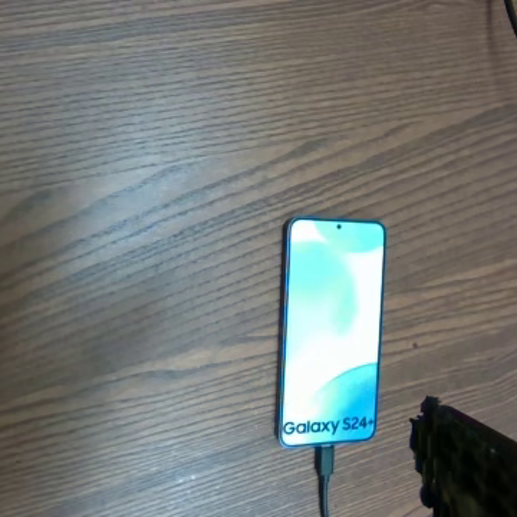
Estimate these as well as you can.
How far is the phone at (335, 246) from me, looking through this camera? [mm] Approximately 321 millimetres.
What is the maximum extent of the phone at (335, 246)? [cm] That's around 15.7 centimetres.
